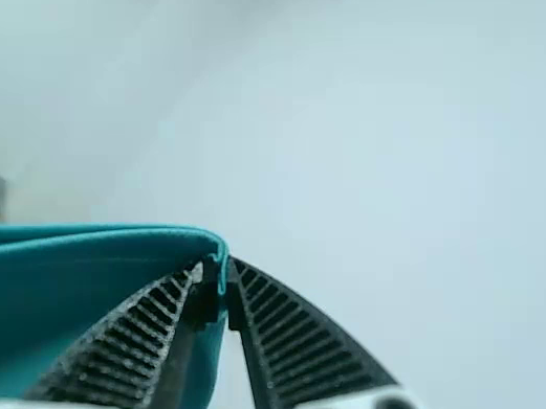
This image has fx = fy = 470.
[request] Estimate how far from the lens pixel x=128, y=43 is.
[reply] 154.8 cm.
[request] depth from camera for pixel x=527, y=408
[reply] 46.8 cm.
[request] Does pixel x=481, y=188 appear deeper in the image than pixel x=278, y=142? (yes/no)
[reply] No.
